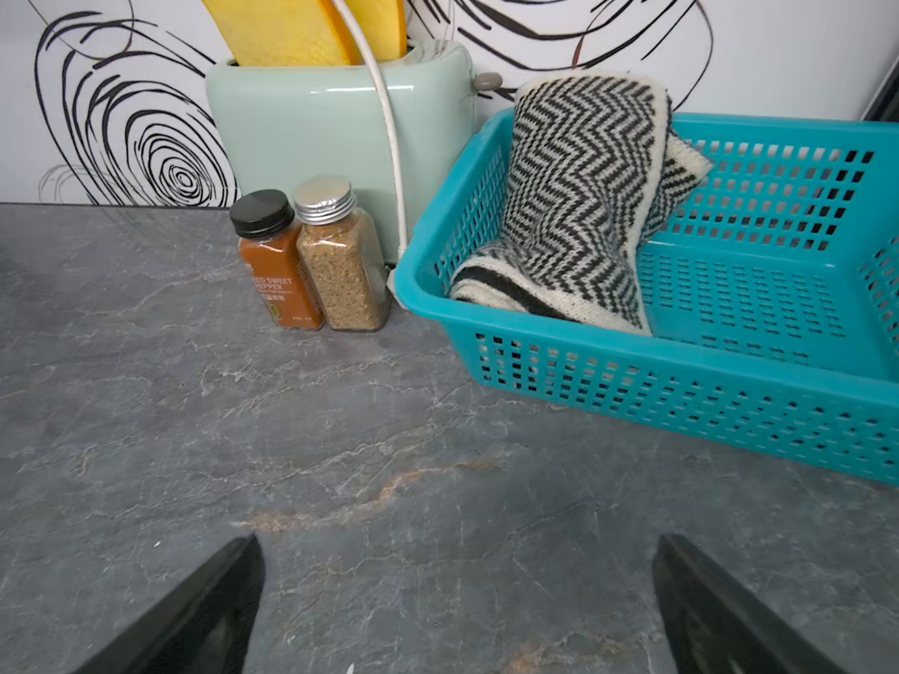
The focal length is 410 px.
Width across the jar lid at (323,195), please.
From the image, the width of the jar lid at (323,195) is estimated at 0.040 meters.
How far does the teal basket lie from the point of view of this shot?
The camera is separated from the teal basket by 0.340 meters.
